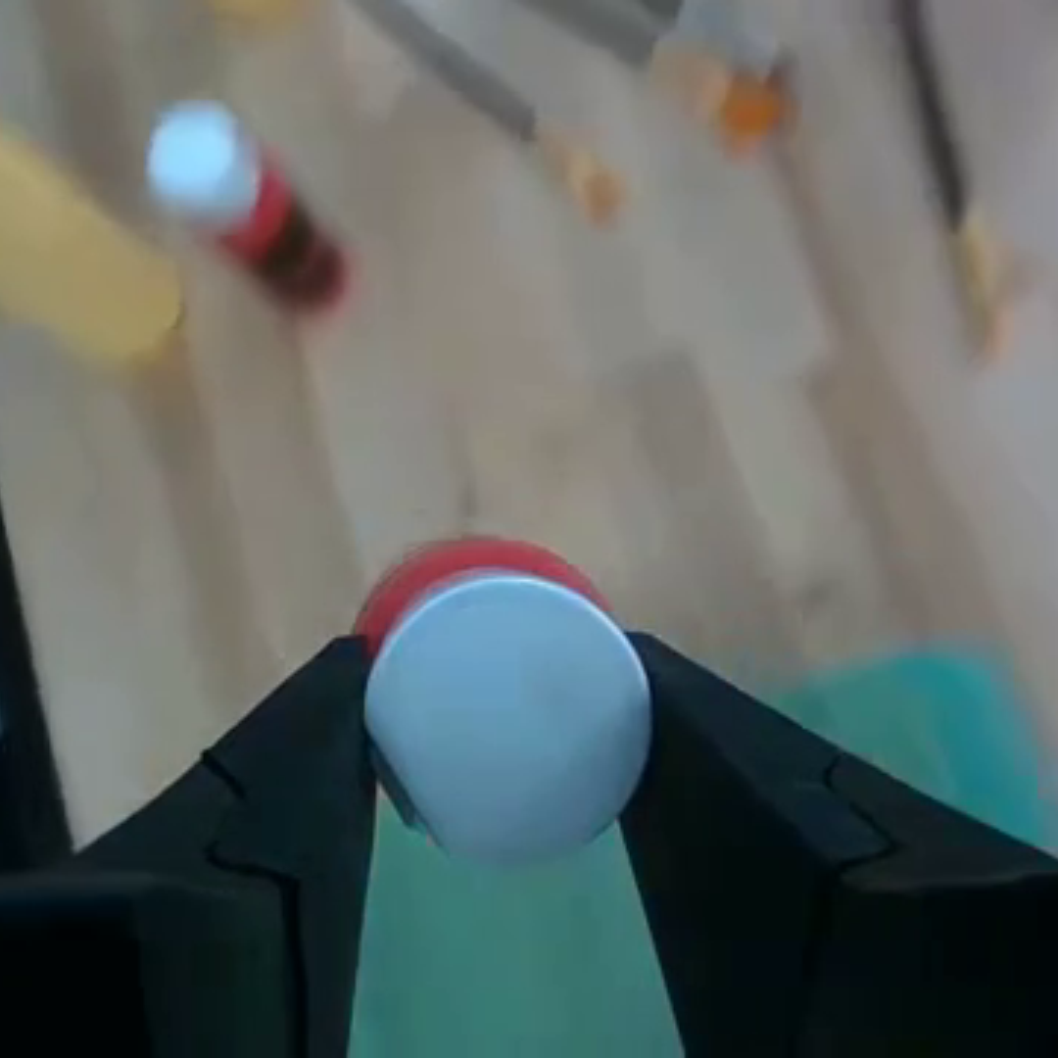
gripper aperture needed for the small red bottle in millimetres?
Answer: Around 30 mm across.
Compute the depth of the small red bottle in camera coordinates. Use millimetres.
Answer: Approximately 272 mm.
